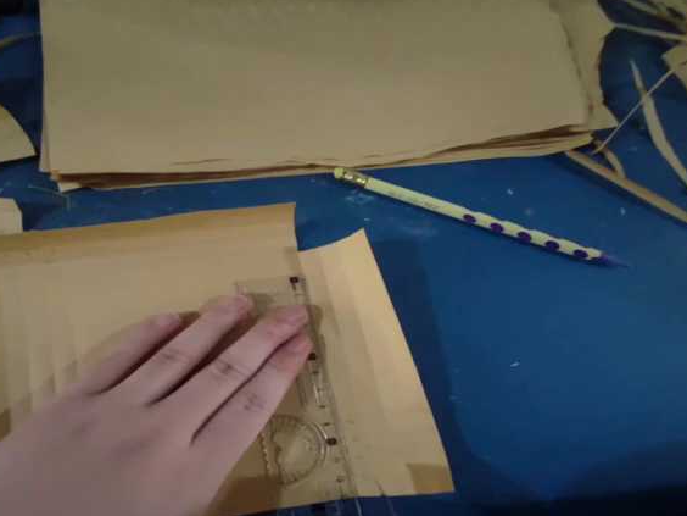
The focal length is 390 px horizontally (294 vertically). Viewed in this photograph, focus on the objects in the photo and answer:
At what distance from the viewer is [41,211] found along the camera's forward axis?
190 millimetres

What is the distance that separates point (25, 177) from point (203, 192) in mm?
93

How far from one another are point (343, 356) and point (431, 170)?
0.143 m

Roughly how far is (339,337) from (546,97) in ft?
0.640

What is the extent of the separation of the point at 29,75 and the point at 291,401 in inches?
10.79

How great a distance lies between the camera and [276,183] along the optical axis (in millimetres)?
217

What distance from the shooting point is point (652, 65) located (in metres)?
0.299

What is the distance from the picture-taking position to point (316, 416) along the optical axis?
0.157 m

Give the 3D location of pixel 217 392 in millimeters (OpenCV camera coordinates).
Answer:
(-50, 71, 140)

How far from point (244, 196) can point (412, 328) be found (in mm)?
124

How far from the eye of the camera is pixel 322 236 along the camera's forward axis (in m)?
0.206

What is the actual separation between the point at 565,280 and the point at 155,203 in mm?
216

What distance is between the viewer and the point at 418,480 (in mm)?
142

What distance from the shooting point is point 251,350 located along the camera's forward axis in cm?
15.5

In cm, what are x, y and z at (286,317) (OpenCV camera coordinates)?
(-2.5, 3.5, 16.8)

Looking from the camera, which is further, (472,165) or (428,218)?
(472,165)

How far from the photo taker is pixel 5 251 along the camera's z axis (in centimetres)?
16.1

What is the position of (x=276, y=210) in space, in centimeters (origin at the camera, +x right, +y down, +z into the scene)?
(-3.0, -2.7, 17.9)

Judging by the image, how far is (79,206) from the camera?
0.636 feet
